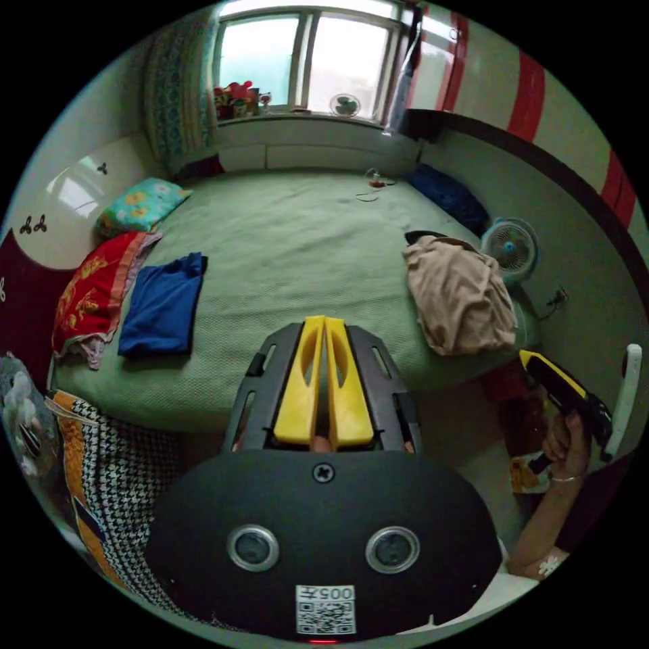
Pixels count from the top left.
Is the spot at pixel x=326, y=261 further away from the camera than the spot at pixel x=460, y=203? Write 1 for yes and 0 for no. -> 0
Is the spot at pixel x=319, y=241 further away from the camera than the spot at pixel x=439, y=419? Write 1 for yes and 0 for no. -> 0
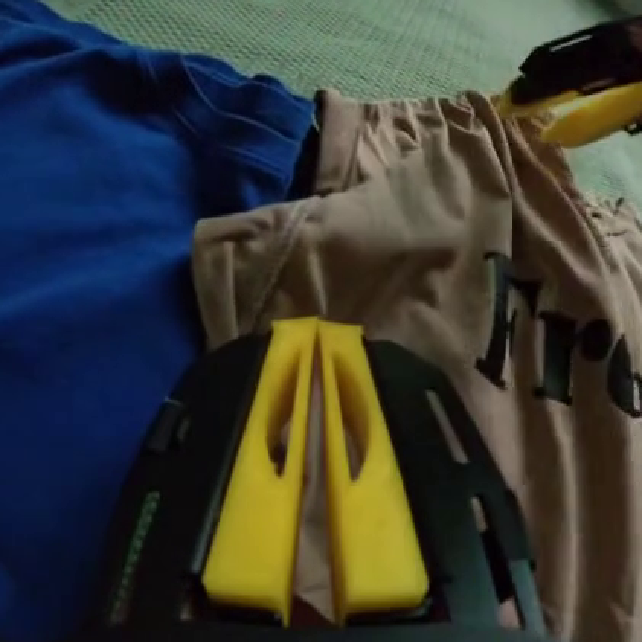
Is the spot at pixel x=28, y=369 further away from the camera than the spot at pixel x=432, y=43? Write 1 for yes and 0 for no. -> 0
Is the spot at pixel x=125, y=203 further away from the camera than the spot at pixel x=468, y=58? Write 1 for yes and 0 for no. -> 0
